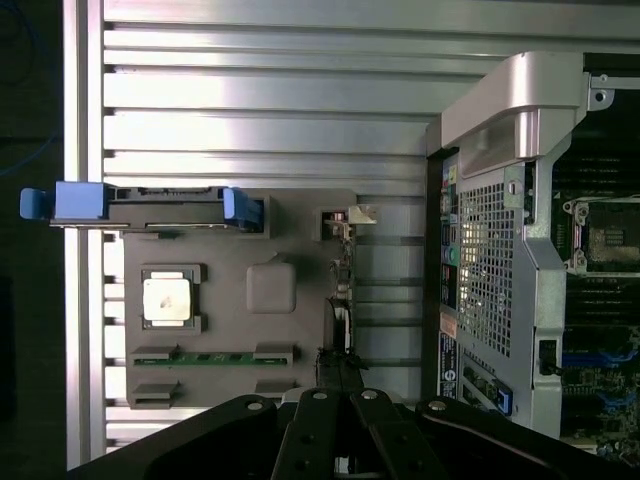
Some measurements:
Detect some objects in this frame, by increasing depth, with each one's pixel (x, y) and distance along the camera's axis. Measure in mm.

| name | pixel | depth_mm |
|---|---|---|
| metal bracket | [599, 98] | 216 |
| metal bracket | [514, 191] | 229 |
| silver computer case | [498, 146] | 257 |
| CPU processor | [169, 292] | 355 |
| green RAM stick | [246, 358] | 358 |
| metal bracket | [578, 210] | 363 |

